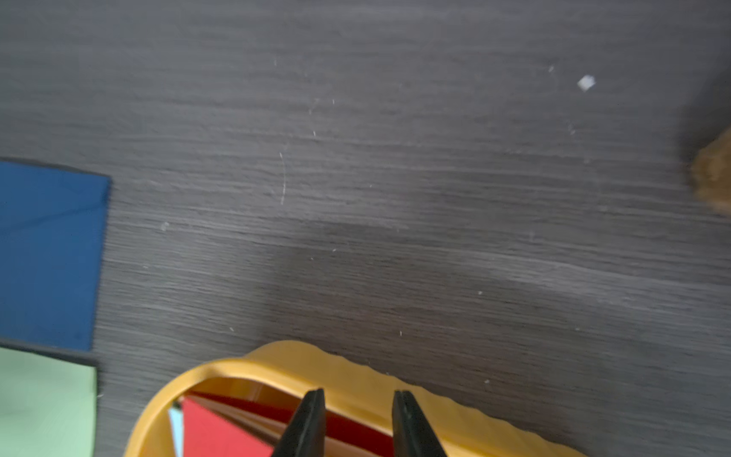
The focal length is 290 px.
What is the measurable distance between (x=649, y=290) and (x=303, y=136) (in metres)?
0.20

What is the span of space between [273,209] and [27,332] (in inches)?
7.59

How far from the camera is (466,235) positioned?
0.16 metres

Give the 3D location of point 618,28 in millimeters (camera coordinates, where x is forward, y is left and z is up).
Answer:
(153, -133, 97)

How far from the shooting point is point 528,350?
153mm

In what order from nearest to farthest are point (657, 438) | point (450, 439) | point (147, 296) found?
1. point (450, 439)
2. point (657, 438)
3. point (147, 296)

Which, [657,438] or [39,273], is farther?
[39,273]

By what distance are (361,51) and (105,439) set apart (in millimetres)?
283

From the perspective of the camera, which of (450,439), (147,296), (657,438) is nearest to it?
(450,439)

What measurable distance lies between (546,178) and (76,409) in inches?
12.70

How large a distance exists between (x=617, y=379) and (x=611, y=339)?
2.0 centimetres

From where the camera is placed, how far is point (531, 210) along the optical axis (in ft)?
0.51

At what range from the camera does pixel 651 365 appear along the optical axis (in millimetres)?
145

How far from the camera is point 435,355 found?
15.9 centimetres

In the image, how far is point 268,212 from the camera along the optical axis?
0.574 ft

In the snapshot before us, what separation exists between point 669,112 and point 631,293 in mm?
88

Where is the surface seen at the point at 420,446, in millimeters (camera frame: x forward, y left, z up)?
(69, -13, -50)

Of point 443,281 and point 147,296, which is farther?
point 147,296

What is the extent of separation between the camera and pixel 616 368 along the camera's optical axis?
147mm

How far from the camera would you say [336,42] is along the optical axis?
0.17 metres

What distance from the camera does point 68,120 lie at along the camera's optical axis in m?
0.20

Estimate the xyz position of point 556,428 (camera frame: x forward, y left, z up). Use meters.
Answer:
(0.149, -0.102, -0.100)

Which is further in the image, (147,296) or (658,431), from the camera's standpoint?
(147,296)
